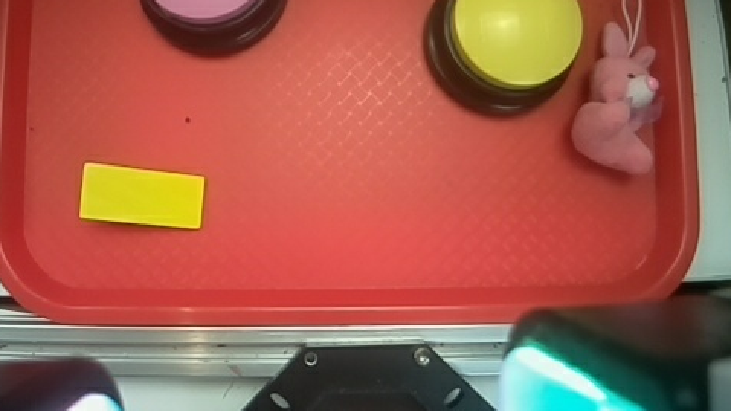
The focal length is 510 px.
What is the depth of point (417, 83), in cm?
28.7
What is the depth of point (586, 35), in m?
0.286
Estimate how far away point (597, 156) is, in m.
0.274
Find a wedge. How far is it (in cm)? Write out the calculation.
Position in the image: (142, 194)
Opposite edges: (82, 191), (203, 202)
Size in the image = sqrt((203 - 82)^2 + (202 - 191)^2) = 121 px
Real size ≈ 6.4 cm
Depth = focal length * real size / size in the image = 510 * 6.4 / 121 = 27.0 cm
